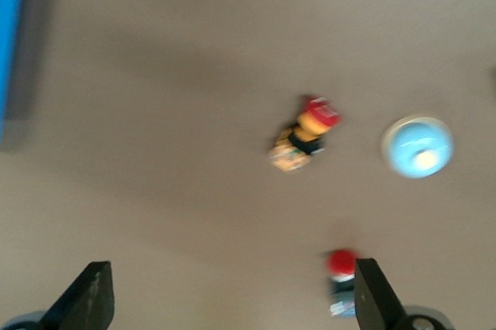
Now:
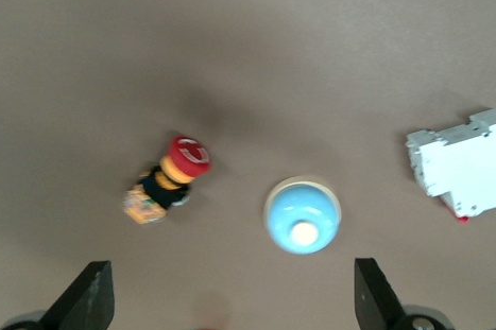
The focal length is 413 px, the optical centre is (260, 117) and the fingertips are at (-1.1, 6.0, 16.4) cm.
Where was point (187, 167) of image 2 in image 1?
[322, 121]
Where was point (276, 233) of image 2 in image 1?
[399, 164]
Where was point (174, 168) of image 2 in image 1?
[312, 123]
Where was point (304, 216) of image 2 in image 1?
[421, 147]
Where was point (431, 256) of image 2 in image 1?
out of view
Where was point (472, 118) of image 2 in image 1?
out of view
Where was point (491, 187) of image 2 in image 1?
out of view
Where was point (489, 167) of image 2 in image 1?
out of view
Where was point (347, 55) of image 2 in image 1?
[443, 11]
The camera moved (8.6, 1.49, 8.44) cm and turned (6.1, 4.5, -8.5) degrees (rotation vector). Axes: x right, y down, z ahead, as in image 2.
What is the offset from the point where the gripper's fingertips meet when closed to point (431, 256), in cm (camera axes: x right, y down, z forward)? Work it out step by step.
In image 1: out of view, so can't triangulate
Depth by eye: about 36.4 cm
Right of the camera: about 15.3 cm
Down from the camera: about 12.4 cm
From the fingertips = (right, down, depth) - fingertips = (15.3, 12.4, 36.4) - (-1.1, 6.0, 16.4) = (16.4, 6.4, 20.0) cm
Would the fingertips close on that exact spot? no
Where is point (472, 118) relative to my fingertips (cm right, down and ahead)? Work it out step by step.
In image 1: out of view, so can't triangulate
Depth by eye: about 33.0 cm
Right of the camera: about 17.1 cm
Down from the camera: about 0.1 cm
From the fingertips = (right, down, depth) - fingertips = (17.1, 0.1, 33.0) - (-1.1, 6.0, 16.4) = (18.2, -5.9, 16.6) cm
Would the fingertips close on that exact spot? no
